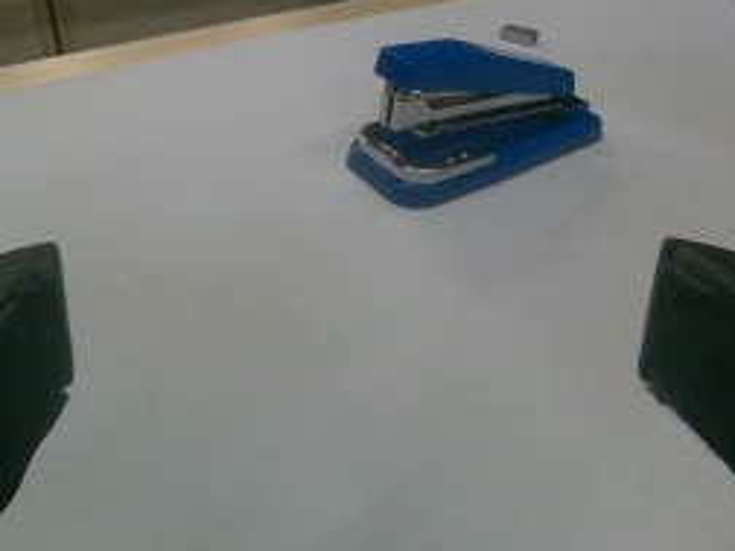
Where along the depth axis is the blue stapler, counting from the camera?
29.6 cm, roughly.

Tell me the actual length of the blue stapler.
Estimated 11.0 cm.

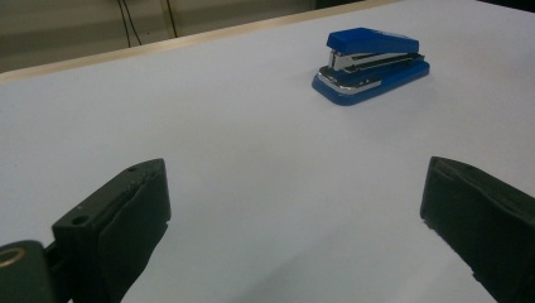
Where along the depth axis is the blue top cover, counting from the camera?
24.8 cm, roughly.

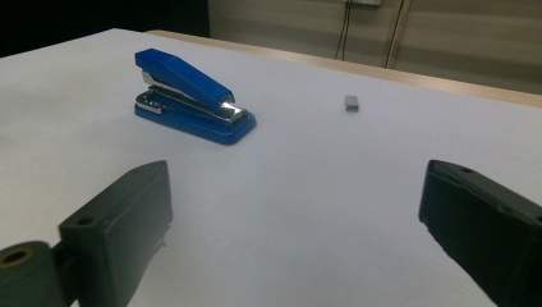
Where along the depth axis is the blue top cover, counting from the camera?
26.4 cm, roughly.

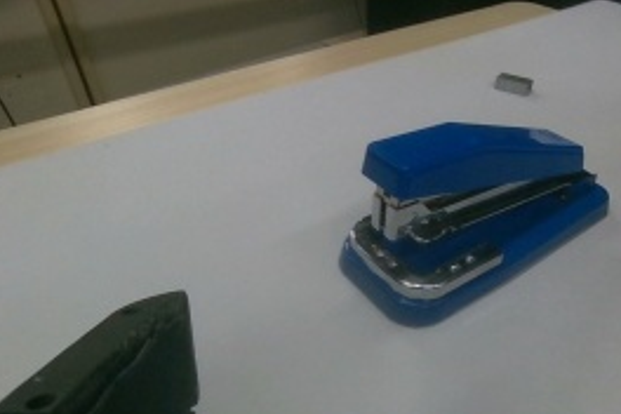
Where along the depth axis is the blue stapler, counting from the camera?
21.3 cm, roughly.

